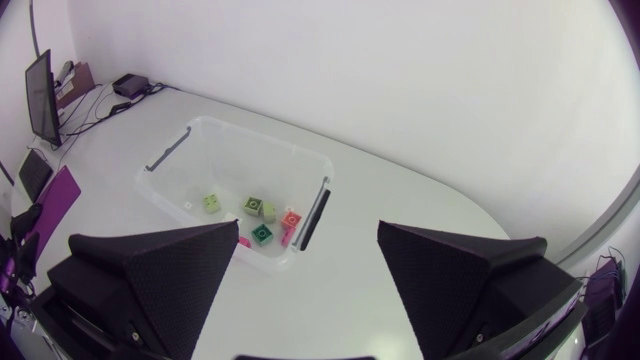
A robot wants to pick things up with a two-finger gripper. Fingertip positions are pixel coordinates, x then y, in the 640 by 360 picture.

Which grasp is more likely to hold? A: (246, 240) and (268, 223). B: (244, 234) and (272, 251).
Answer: B

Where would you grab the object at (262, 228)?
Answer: [[253, 246], [271, 228]]

